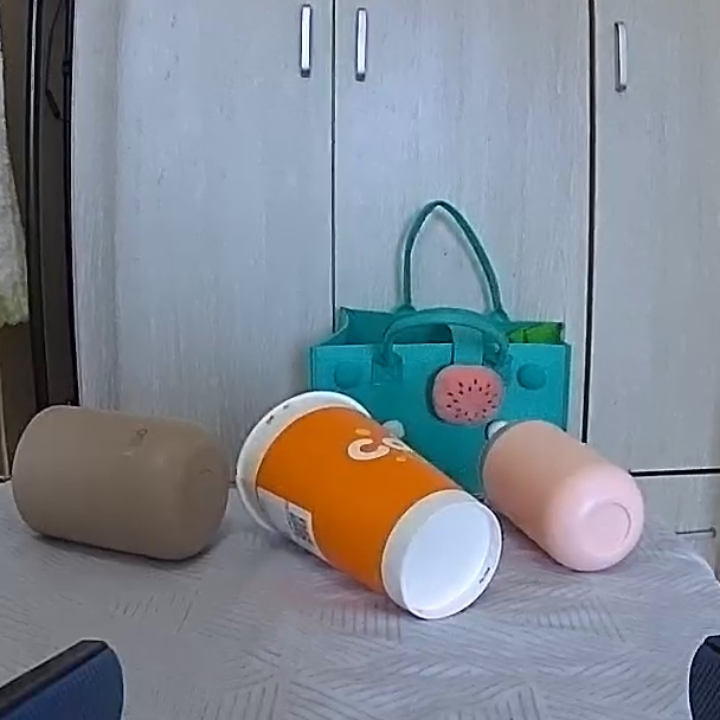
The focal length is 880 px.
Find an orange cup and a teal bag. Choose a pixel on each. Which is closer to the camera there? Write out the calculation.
Orange cup: at (322, 474), depth ≈ 43.5 cm
Teal bag: at (435, 373), depth ≈ 98.6 cm
Depths: 43.5 < 98.6
Closer to the camera: orange cup
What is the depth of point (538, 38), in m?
1.095
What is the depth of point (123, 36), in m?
1.039
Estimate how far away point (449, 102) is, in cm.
110.8
